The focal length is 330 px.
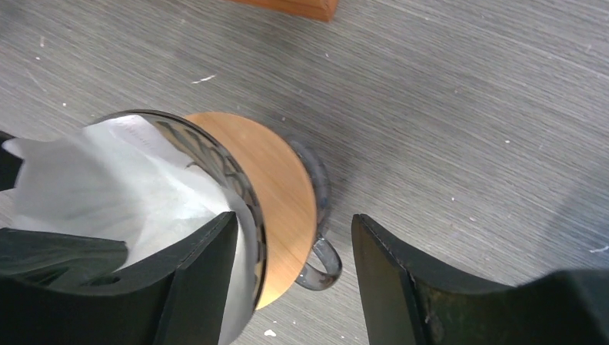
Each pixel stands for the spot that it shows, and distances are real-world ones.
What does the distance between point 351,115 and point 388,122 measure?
0.101 feet

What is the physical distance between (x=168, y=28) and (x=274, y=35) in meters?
0.102

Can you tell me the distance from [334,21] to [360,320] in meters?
0.253

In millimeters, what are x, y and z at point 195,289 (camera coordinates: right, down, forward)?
(-30, 32, 90)

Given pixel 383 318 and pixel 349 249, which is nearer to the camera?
pixel 383 318

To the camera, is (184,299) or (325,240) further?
(325,240)

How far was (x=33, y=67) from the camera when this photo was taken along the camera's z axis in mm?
340

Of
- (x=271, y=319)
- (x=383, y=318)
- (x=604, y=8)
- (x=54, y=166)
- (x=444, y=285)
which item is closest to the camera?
(x=444, y=285)

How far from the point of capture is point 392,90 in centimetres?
26.6

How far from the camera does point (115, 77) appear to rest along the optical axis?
0.320m

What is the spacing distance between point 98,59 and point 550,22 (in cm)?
38.5

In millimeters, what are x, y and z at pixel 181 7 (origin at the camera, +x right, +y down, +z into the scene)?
(-110, -148, 299)

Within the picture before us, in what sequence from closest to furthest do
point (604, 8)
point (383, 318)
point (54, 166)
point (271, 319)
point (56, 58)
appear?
1. point (383, 318)
2. point (54, 166)
3. point (604, 8)
4. point (271, 319)
5. point (56, 58)

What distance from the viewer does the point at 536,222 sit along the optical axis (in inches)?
9.89

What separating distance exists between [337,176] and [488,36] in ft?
0.504

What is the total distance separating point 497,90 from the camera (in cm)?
25.0

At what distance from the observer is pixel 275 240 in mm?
183

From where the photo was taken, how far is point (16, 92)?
34.7cm

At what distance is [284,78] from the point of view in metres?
0.284

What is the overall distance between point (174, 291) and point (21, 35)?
40.9cm

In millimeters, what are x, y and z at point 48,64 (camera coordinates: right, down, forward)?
(-263, -111, 336)

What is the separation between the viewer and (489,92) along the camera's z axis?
0.825 ft

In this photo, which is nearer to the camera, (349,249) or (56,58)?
(349,249)
